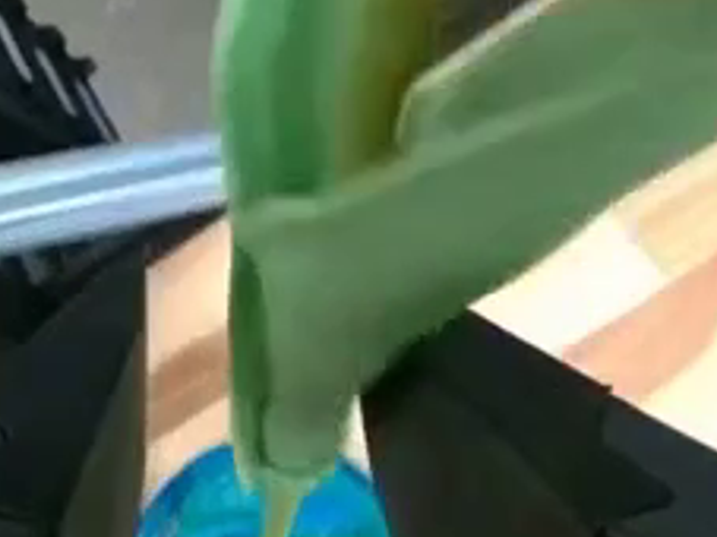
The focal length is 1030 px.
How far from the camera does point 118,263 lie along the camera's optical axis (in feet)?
1.172

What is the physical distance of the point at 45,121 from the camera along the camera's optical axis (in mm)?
441

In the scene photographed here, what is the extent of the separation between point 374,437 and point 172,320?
0.838 ft

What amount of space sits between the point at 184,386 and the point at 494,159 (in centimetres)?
27.4

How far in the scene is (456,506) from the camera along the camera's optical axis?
8.5cm

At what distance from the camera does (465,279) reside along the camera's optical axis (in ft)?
0.293

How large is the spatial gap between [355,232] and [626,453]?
0.026 m

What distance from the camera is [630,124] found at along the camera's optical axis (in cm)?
7.9

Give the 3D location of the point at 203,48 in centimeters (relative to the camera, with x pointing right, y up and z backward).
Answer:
(-21.7, 30.8, -141.0)

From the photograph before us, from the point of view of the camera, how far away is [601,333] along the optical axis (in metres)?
0.317

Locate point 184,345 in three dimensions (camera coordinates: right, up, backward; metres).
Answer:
(-0.059, -0.026, -0.346)

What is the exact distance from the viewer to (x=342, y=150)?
8.2cm

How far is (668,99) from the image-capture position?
0.078m

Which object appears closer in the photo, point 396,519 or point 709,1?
point 709,1

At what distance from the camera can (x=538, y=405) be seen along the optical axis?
79mm

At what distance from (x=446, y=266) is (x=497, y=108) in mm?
15

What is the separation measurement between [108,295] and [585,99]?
0.045 meters

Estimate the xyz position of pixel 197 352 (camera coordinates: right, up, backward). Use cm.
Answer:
(-5.4, -2.8, -34.4)

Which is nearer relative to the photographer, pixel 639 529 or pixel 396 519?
pixel 639 529
